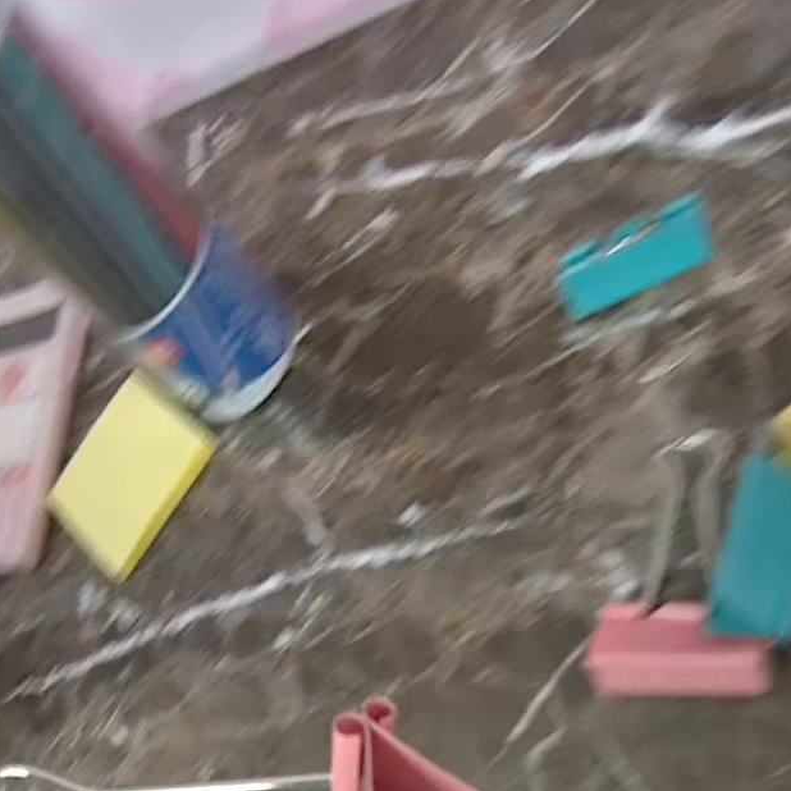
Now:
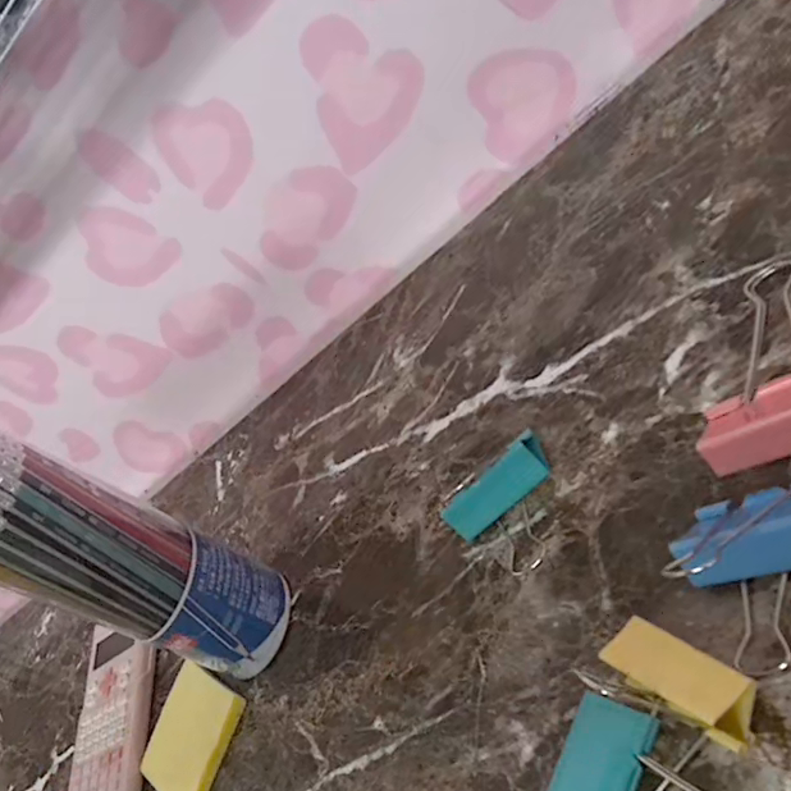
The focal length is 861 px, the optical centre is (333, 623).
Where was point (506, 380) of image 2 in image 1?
[657, 124]
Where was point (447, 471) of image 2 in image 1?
[551, 223]
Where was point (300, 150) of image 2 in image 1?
out of view
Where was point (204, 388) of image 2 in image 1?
[188, 23]
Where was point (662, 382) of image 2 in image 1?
out of view
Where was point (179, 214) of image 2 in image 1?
out of view
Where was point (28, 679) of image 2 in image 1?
out of view
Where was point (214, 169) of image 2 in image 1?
out of view
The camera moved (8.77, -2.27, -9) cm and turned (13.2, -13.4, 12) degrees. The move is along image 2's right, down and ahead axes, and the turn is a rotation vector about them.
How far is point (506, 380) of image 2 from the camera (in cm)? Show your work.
Match in image 1: (657, 124)
Lens distortion: small, but non-square pixels can throw off triangulation
Depth ≈ 43.2 cm
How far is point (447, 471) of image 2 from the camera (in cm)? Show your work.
Match in image 1: (551, 223)
Lens distortion: small, but non-square pixels can throw off triangulation
Depth ≈ 44.3 cm
